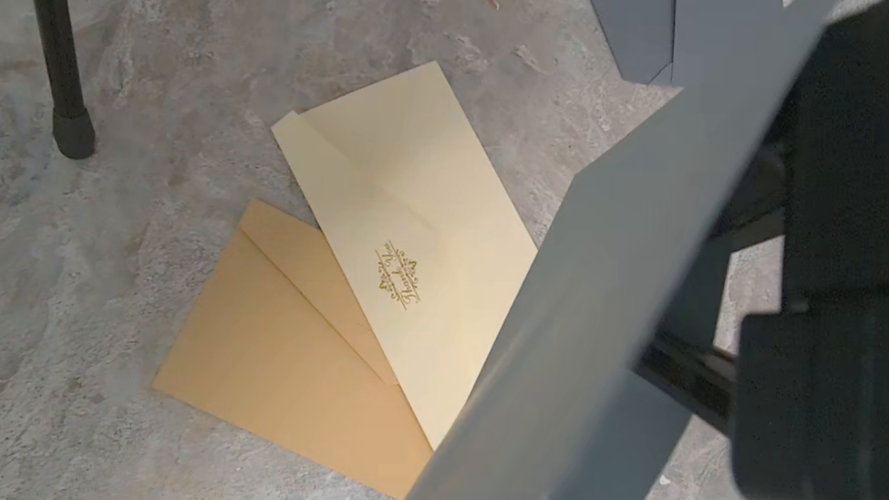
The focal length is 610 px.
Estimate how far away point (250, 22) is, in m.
0.356
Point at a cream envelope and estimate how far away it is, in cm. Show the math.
Pixel: (424, 229)
Edge pixels: (352, 286), (511, 205)
Span in the image = √((511 − 352)² + (286 − 205)²) = 178 px
Actual span ≈ 10.3 cm
Depth = focal length × actual span ÷ span in the image = 610 × 10.3 ÷ 178 = 35.3 cm
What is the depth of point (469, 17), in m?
0.386
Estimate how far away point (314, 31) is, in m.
0.363
